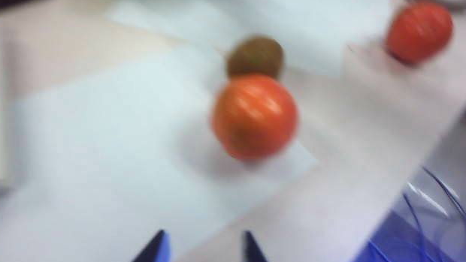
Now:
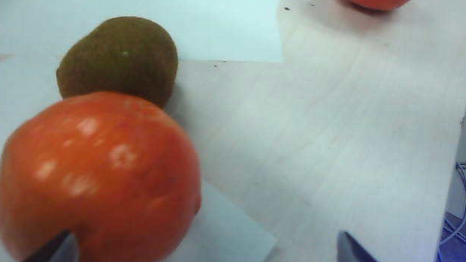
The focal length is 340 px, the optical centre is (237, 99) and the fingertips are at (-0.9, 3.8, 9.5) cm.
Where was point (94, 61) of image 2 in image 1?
[250, 57]
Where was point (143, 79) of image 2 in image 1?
[270, 71]
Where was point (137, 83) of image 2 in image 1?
[267, 72]
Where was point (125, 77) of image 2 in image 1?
[263, 68]
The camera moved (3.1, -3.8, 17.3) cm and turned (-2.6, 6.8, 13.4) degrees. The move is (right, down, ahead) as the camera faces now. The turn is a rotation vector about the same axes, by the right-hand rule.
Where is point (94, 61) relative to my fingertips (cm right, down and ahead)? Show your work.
Match in image 1: (250, 57)
Lens distortion: small
Without the rotation = (250, 57) rotated by (2.6, -6.8, -13.4) degrees = (198, 44)
Shift in x = 198 - 94 = 104 px
Pixels from centre = 198 - 237 = -39 px
Depth = (focal length * move right - pixels from centre * move ahead) / shift = (340 * 3.1 - (-39) * 17.3) / 104 = (1054 - (-674.7)) / 104 = 1728.7 / 104 = 16.6 cm
Right of the camera = (x - centre x) * depth / focal length = (94 - 237) * 16.6 / 340 = -7.0 cm
Down from the camera = (y - centre y) * depth / focal length = (61 - 99) * 16.6 / 340 = -1.9 cm
From the fingertips = (right, down, depth) - fingertips = (-7.0, -1.9, 16.6) - (-0.9, 3.8, 9.5) = (-6.1, -5.7, 7.1) cm
Would the fingertips close on that exact spot? no
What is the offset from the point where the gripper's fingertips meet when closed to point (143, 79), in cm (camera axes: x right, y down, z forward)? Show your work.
Match in image 1: (270, 71)
Lens distortion: small
Without the rotation = (270, 71) rotated by (2.6, -6.8, -13.4) degrees = (221, 53)
Shift in x = 221 - 143 = 78 px
Pixels from centre = 221 - 237 = -16 px
Depth = (focal length * move right - pixels from centre * move ahead) / shift = (340 * 3.1 - (-16) * 17.3) / 78 = (1054 - (-276.8)) / 78 = 1330.8 / 78 = 17.1 cm
Right of the camera = (x - centre x) * depth / focal length = (143 - 237) * 17.1 / 340 = -4.7 cm
Down from the camera = (y - centre y) * depth / focal length = (79 - 99) * 17.1 / 340 = -1.0 cm
From the fingertips = (right, down, depth) - fingertips = (-4.7, -1.0, 17.1) - (-0.9, 3.8, 9.5) = (-3.8, -4.8, 7.6) cm
Would the fingertips close on that exact spot? no
